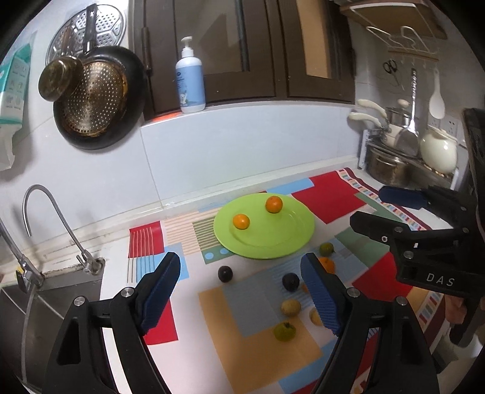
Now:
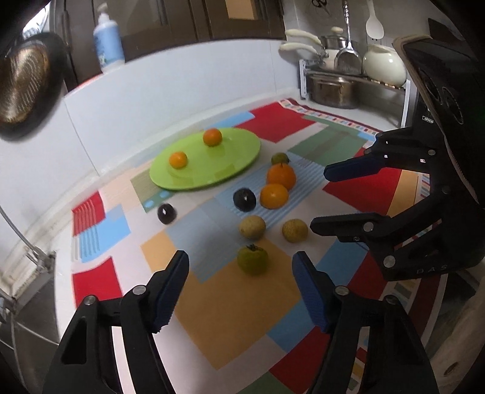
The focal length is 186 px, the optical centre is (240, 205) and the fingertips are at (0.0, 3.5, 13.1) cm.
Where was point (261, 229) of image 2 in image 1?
[297, 311]
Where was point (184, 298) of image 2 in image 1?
[228, 345]
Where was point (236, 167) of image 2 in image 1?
[289, 247]
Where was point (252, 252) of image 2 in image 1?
[286, 328]
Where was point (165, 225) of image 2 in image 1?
[222, 282]
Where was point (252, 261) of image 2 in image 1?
[285, 334]
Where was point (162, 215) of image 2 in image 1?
[222, 275]
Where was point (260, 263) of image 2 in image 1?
[289, 335]
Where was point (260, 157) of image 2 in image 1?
[311, 239]
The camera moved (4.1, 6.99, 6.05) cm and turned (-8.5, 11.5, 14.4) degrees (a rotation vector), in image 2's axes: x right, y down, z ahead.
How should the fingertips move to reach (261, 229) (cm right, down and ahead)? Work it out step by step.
In image 1: (297, 311)
Lens distortion: too large to triangulate
Depth ≈ 19.5 cm
Right of the camera = (x − centre x) × depth ÷ focal length = (261 − 240) × 19.5 ÷ 186 = 2.2 cm
Down from the camera = (y − centre y) × depth ÷ focal length = (229 − 205) × 19.5 ÷ 186 = 2.5 cm
From the fingertips = (right, down, depth) − fingertips = (2.2, 2.5, 19.5) − (0.0, 3.5, 13.1) = (2.2, -1.0, 6.4) cm
Between the fingers? no
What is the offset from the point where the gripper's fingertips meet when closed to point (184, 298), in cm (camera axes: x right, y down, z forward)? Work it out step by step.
In image 1: (228, 345)
Lens distortion: too large to triangulate
Depth ≈ 16.4 cm
Right of the camera ≈ -5.6 cm
Down from the camera ≈ 9.2 cm
From the fingertips = (right, down, depth) − fingertips = (-5.6, 9.2, 16.4) − (0.0, 3.5, 13.1) = (-5.6, 5.7, 3.3) cm
Between the fingers? no
